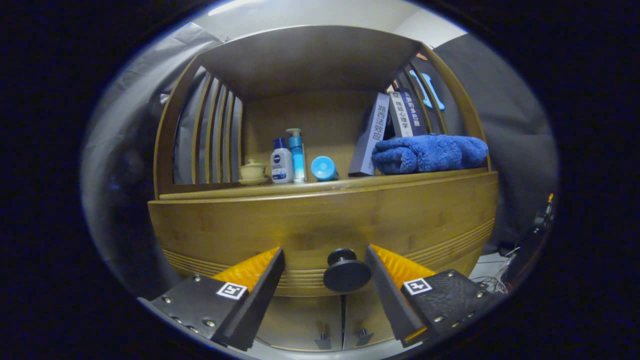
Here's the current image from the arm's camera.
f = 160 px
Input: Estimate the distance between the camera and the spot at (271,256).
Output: 12.6 centimetres
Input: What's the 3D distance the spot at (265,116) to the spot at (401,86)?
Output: 48.1 centimetres
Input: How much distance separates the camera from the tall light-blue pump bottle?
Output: 45.4 centimetres
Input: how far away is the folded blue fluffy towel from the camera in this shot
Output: 16.5 centimetres
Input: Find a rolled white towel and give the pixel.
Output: Not found
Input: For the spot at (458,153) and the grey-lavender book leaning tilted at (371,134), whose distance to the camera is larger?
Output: The grey-lavender book leaning tilted at (371,134)
